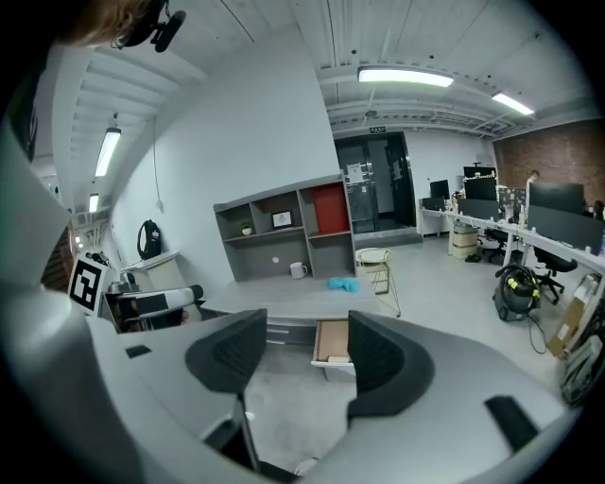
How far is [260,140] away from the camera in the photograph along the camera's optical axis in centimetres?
83.7

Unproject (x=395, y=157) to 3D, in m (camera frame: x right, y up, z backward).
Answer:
(2.307, 2.185, -3.011)

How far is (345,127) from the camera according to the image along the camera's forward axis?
8.417 ft

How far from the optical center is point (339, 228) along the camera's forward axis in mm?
864

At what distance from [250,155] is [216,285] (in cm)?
126.6

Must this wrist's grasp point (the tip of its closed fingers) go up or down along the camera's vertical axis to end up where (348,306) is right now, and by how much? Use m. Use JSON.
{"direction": "down", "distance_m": 0.237}

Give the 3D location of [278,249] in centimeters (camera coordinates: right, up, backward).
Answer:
(-20.7, -5.5, -103.4)

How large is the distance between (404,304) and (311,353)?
1118mm

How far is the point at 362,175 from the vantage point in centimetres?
328.1

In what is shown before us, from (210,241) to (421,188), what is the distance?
170.70 inches

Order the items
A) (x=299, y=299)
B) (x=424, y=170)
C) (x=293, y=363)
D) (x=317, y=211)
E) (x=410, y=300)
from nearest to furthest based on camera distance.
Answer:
(x=299, y=299) < (x=317, y=211) < (x=293, y=363) < (x=410, y=300) < (x=424, y=170)

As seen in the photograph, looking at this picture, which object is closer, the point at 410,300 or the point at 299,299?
the point at 299,299

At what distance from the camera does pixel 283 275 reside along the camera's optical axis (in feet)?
3.406

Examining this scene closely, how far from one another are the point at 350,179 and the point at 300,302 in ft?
11.392

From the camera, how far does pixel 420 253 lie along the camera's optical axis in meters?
2.408

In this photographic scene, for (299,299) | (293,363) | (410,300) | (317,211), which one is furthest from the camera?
(410,300)

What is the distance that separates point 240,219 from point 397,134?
4.090 metres

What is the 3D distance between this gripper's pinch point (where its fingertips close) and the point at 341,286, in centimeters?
68.6

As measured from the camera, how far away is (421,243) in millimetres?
2867

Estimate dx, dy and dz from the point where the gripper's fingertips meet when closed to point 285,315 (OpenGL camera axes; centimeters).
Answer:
(-9.2, -28.7, -50.2)

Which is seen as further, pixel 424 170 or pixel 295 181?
pixel 424 170

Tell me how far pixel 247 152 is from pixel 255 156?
0.081m

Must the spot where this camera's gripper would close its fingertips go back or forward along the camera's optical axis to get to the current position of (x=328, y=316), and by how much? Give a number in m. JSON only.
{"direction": "forward", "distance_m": 0.449}

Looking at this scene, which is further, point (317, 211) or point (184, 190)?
point (184, 190)

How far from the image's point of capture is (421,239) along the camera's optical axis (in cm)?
298.3

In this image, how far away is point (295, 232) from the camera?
0.970m

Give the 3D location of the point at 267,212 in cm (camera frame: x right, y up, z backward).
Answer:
(-27.8, 20.8, -97.1)
